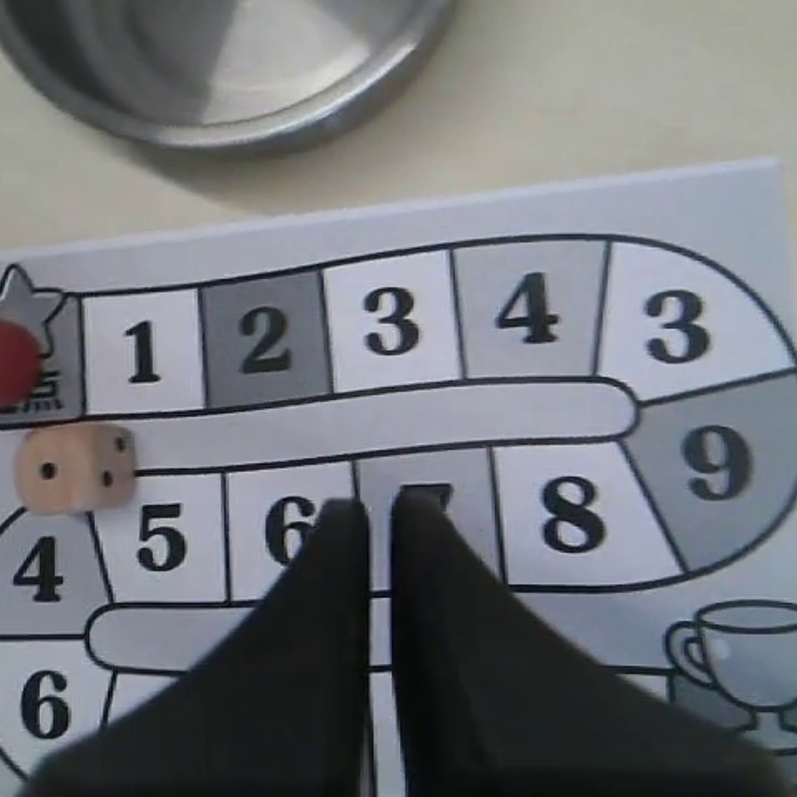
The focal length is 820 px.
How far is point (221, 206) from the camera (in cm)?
29.7
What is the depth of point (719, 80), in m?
0.26
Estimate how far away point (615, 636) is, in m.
0.25
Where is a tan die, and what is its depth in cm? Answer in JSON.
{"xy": [75, 465], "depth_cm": 26.5}
